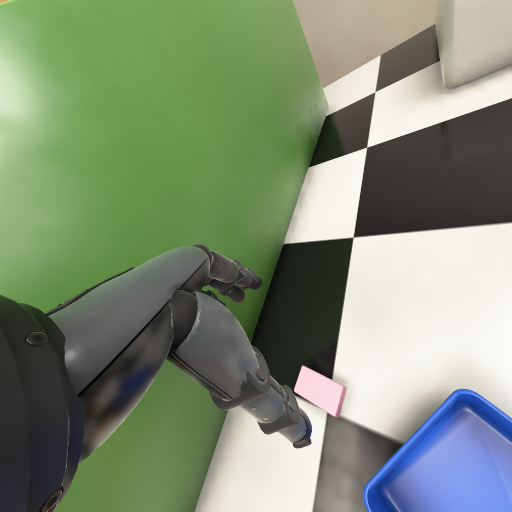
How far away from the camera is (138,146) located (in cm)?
20.8

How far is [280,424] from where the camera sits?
0.353ft

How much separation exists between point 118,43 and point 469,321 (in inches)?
16.89

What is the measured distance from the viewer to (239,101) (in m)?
0.325

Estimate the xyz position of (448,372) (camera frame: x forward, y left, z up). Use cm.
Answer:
(18.9, -17.5, -10.6)

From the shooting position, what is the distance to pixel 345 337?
0.833 ft

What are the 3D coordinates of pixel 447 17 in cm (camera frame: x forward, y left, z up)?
(32.1, -29.6, 36.9)

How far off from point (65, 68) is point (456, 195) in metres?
0.436

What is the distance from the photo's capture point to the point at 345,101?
0.597m

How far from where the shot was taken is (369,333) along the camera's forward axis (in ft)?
0.793

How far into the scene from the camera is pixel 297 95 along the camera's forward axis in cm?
47.6

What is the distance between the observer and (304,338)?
28.2 centimetres

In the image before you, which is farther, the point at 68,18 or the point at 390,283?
the point at 390,283

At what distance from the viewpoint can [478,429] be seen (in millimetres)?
161

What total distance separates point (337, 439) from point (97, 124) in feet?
1.220

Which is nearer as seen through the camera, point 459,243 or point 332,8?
point 459,243

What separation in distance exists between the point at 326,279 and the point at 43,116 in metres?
0.340

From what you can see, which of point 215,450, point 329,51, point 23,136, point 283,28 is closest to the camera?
point 23,136

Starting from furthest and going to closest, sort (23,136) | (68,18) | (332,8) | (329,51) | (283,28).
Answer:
(329,51)
(332,8)
(283,28)
(68,18)
(23,136)

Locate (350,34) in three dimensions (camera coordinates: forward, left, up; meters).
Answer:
(1.161, -0.528, 1.238)

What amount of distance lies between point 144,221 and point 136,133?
0.088 m

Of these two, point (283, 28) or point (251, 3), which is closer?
point (251, 3)

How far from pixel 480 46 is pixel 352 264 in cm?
40.7
